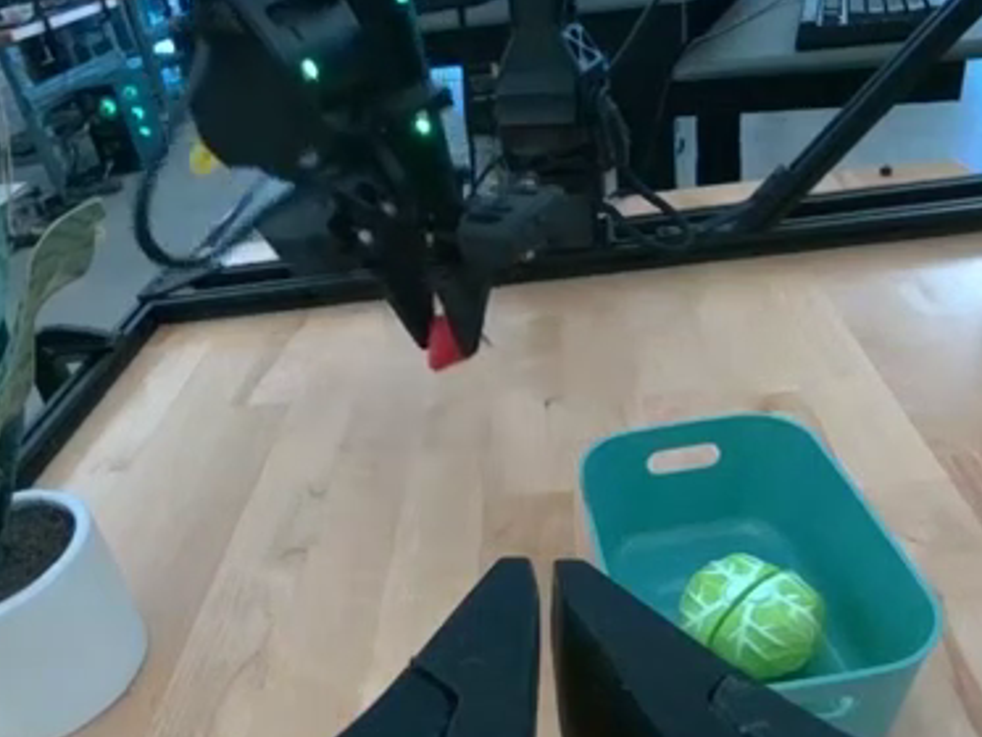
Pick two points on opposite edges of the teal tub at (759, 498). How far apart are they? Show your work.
Real size ~ 15.9 cm
Opposite edges: (609, 439), (928, 649)
Size in the image = sqrt((928 - 609)**2 + (649 - 439)**2) = 382 px
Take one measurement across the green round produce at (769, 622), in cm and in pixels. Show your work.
Real size ~ 5.0 cm
Opposite edges: (694, 577), (814, 649)
Size in the image = sqrt((814 - 694)**2 + (649 - 577)**2) = 140 px
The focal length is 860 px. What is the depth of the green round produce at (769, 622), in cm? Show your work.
Distance from the camera = focal length * real size / size in the image = 860 * 5.0 / 140 = 30.7 cm
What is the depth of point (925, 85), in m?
0.894
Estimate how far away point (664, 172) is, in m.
1.003
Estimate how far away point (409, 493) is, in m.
0.483
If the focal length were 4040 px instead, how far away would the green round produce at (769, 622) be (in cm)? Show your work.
Distance from the camera = focal length * real size / size in the image = 4040 * 5.0 / 140 = 144.3 cm
